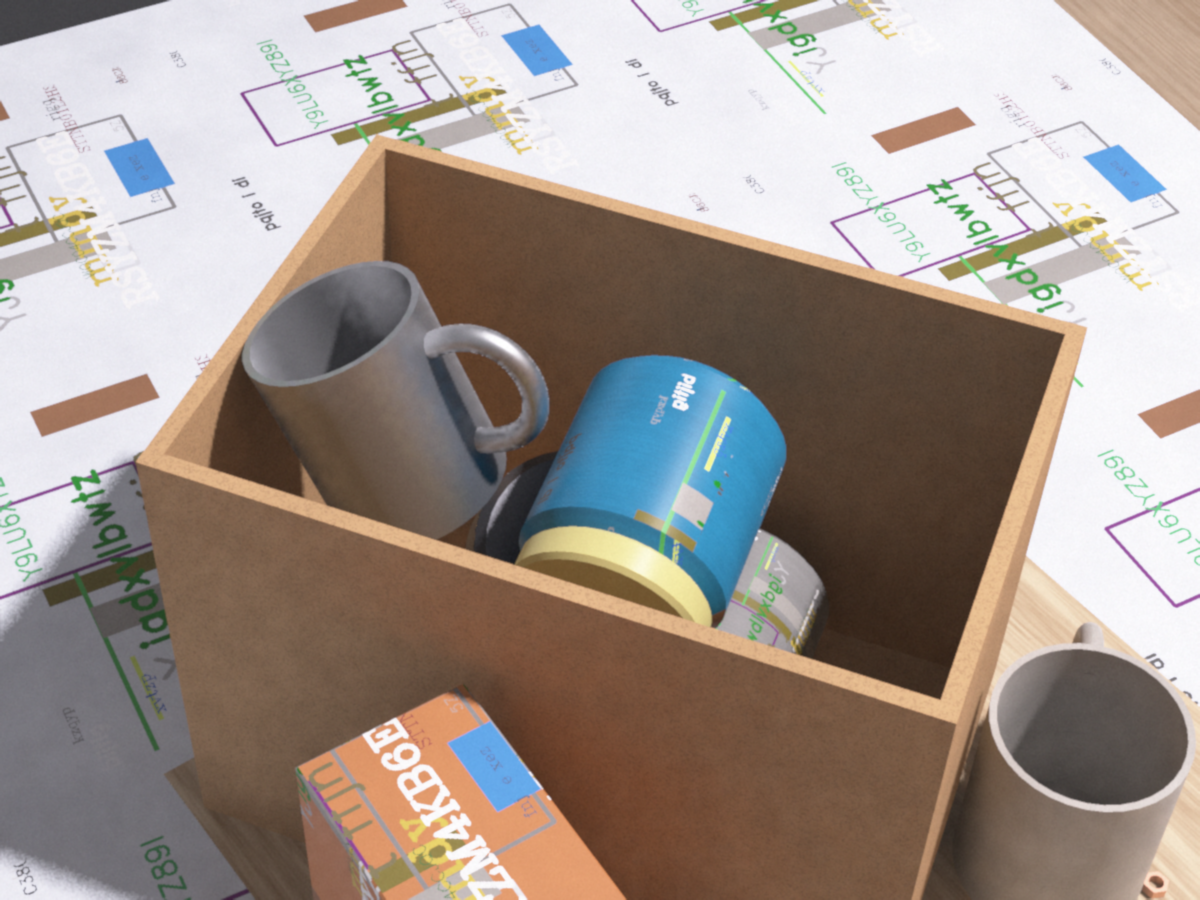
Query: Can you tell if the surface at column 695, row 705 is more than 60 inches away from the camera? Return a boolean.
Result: False
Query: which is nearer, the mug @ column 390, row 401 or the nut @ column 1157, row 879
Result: The mug
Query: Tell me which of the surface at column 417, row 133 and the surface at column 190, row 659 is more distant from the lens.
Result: The surface at column 417, row 133
